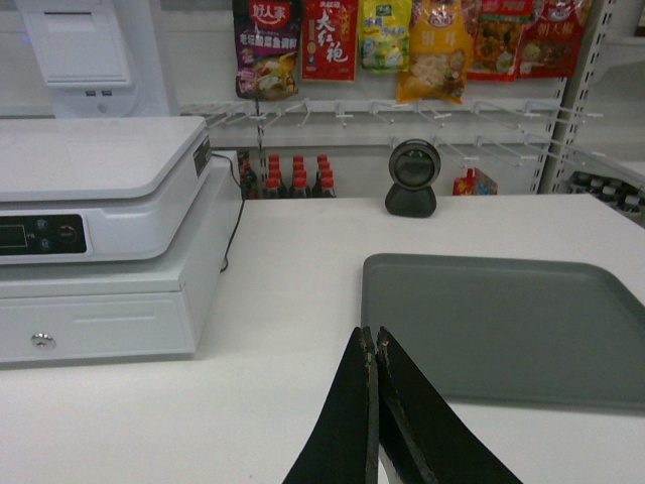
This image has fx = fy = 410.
point <381, 226> further from lens than the white cash register near <96, 243>
Yes or no?
Yes.
Depth to point <172, 346>, please.
About 41.4 centimetres.
Which of point <429, 67> and point <106, 235> is at the greater distance from the camera?
Point <429, 67>.
So how far is the white cash register near <96, 243> from point <381, 226>?
About 45.8 centimetres.
Point <540, 86> is how far from the camera?
About 115.3 centimetres.
Can you tell how far point <379, 45> is from the camera?
About 104.1 centimetres.
How far away does point <517, 102> sit from the point where this was shot?
About 116.6 centimetres.
